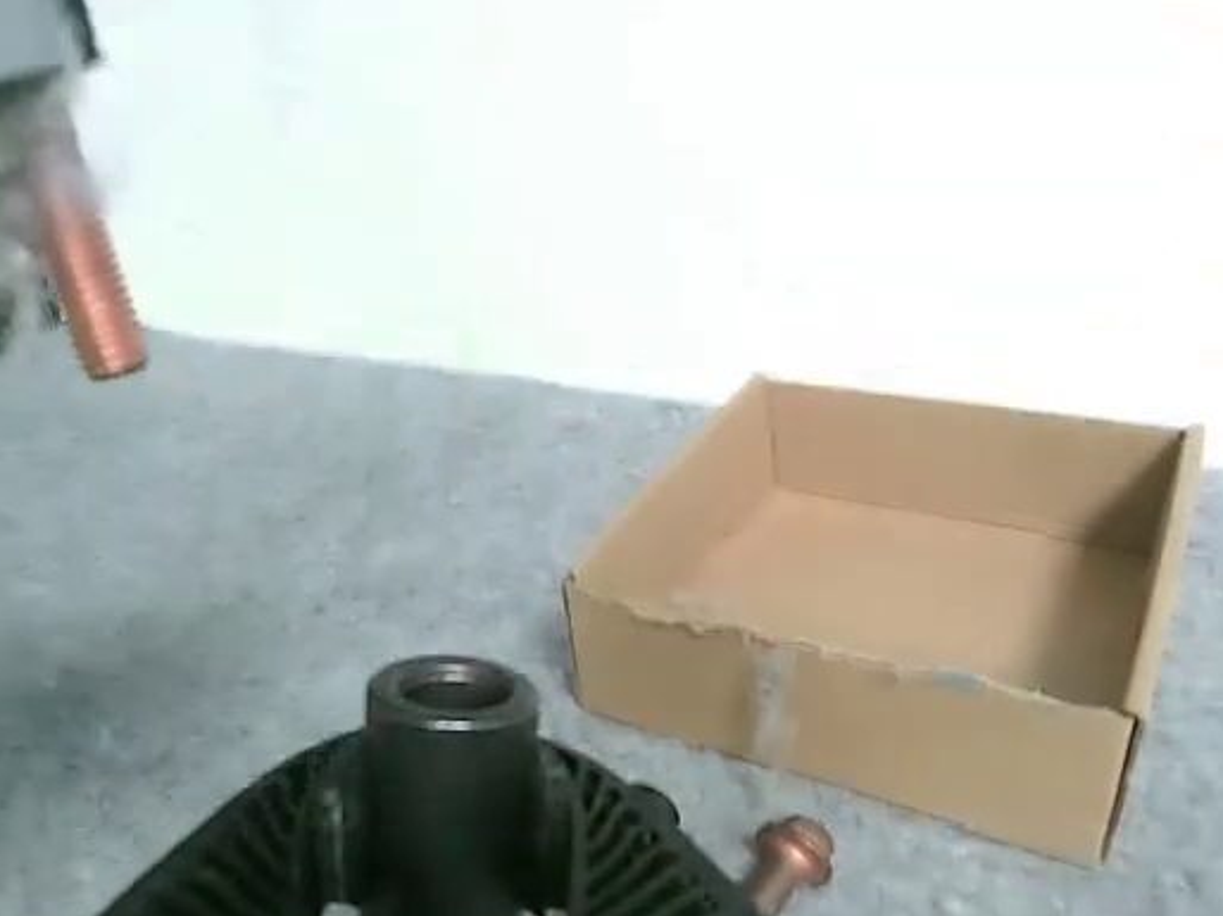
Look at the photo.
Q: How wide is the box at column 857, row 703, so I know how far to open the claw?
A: ~15.2 cm
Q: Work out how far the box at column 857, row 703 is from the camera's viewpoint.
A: ~27.8 cm
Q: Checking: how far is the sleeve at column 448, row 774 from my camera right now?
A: ~10.8 cm
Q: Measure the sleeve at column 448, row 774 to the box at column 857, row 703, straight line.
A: ~19.6 cm
